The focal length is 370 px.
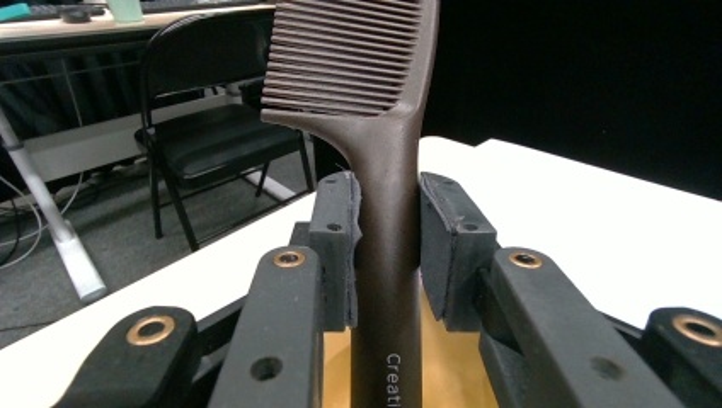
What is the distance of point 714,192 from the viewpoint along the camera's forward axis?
81.7 centimetres

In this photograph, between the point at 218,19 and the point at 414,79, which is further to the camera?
the point at 218,19

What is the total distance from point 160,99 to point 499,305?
5.462 feet

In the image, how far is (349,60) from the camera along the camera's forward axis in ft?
0.35

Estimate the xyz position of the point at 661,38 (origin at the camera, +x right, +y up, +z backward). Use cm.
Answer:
(64.8, 36.0, -79.2)

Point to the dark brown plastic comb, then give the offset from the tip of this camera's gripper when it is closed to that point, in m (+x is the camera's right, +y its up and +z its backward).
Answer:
(358, 77), offset (-0.011, 0.038, 0.006)

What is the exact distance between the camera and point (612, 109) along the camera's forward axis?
0.91 metres

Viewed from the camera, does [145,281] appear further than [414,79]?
Yes

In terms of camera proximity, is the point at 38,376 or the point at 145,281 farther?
the point at 145,281

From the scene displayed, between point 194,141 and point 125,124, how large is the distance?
0.49 metres

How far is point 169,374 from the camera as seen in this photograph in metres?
0.05

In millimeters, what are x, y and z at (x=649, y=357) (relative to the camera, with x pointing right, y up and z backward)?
(48, -26, -62)

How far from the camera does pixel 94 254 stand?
1309 mm

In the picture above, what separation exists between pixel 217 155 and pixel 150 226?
26.23 inches

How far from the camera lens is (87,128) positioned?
1.29 meters

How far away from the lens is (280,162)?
72.86 inches

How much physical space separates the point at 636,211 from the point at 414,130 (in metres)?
0.37

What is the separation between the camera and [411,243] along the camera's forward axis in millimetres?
102
